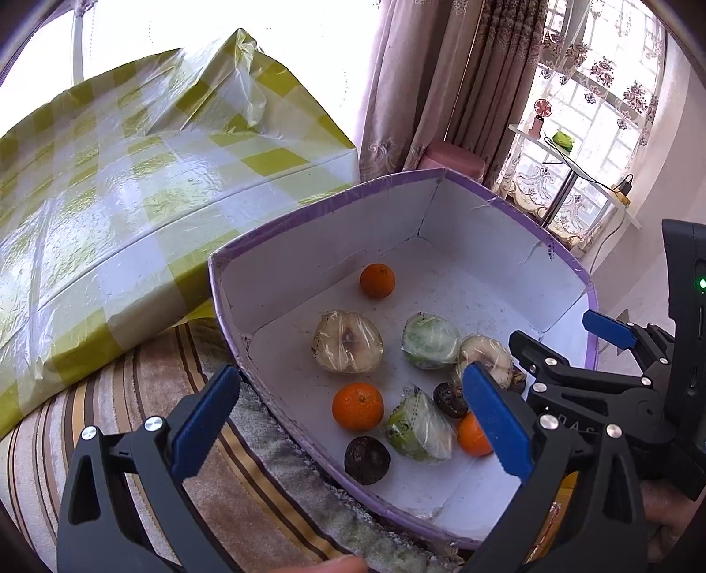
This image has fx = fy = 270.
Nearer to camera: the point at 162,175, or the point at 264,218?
the point at 264,218
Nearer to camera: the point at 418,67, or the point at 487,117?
the point at 418,67
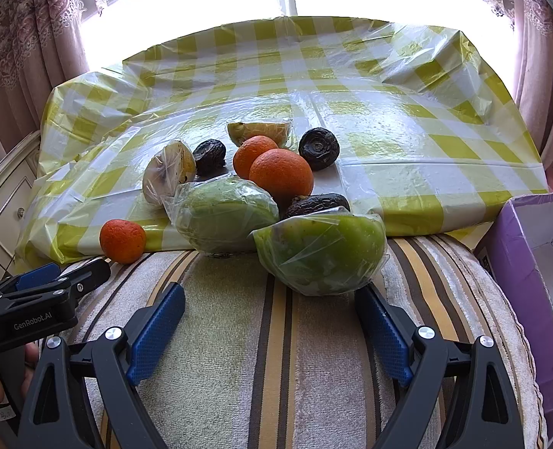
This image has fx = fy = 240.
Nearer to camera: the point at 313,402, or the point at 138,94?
the point at 313,402
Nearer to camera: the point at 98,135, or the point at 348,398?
the point at 348,398
